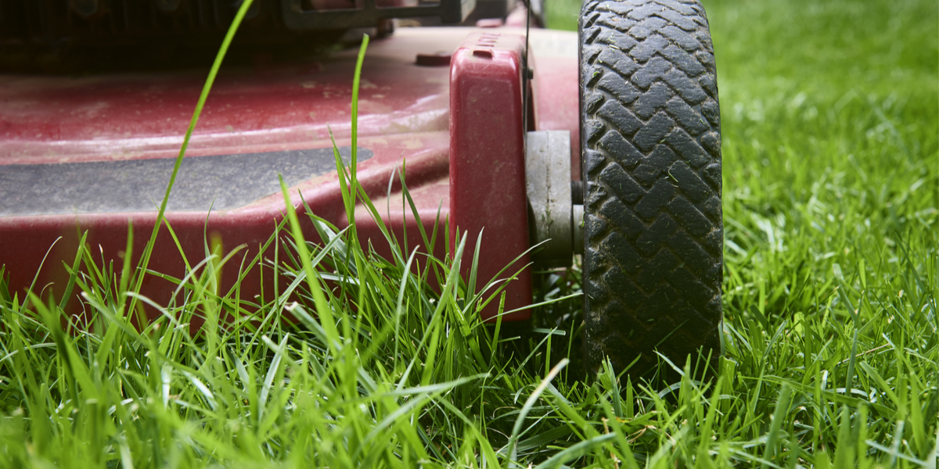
Q1. Could you estimate how far the red metal edge located at (491,166) is from the camera?
A1. 0.49 m

Q2. what is distance of the chrome metal part located at (550,196) to the camera
A2. 0.51 m

Q3. I want to know how far the point at (59,138) is from the camera.
A3. 0.57 m

Q4. Estimate depth: the point at (310,11).
A4. 0.63 m

Q5. Quick one: depth of the point at (690,152)?
A5. 0.47 m

